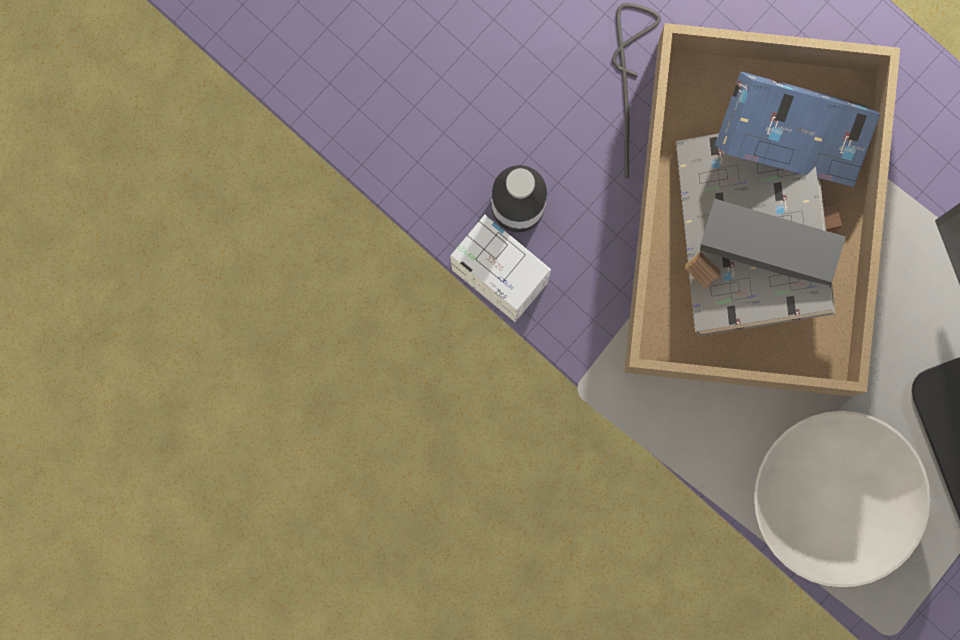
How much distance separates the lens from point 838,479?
3.433 meters

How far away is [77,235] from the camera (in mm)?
4270

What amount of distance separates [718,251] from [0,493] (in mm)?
1329

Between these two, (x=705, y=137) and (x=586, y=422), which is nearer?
(x=705, y=137)

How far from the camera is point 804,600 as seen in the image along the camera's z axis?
4233 mm

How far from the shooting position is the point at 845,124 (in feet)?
11.087

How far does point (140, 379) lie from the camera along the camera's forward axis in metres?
4.256

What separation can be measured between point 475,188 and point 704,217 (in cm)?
26.4

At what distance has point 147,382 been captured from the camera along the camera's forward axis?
167.54 inches

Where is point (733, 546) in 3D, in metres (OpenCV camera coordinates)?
(0.352, 0.314, 4.238)

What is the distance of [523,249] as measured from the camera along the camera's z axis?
327.9 centimetres

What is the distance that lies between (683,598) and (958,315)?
913 mm

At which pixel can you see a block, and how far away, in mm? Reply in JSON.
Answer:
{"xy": [772, 243], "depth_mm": 3339}

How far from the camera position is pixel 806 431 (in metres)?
3.409

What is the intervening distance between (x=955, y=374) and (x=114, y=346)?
133.1 cm

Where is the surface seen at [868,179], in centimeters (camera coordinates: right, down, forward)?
(43.8, -15.8, 343.9)

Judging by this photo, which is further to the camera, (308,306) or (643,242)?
(308,306)

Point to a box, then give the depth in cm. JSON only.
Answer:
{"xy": [797, 129], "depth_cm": 336.1}
